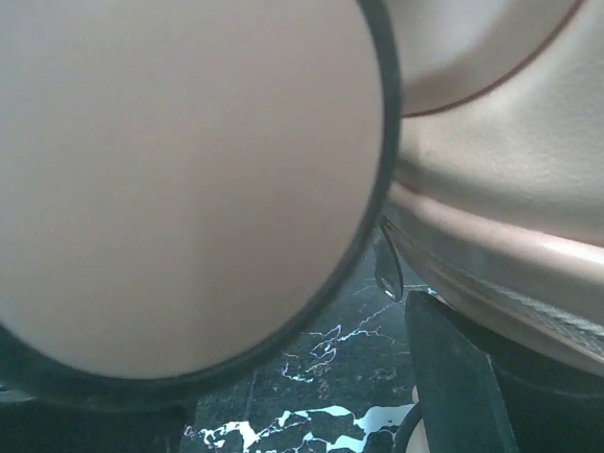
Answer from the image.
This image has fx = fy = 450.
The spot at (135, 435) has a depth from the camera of 85 mm.
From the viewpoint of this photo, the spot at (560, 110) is 74 mm away.
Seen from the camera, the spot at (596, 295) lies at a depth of 76 mm.
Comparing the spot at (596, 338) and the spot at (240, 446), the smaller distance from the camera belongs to the spot at (596, 338).
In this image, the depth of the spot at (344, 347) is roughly 228 mm.
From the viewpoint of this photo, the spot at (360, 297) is 242 mm away.
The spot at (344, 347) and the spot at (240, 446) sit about 70 mm from each other.
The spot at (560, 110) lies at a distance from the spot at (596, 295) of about 32 mm.
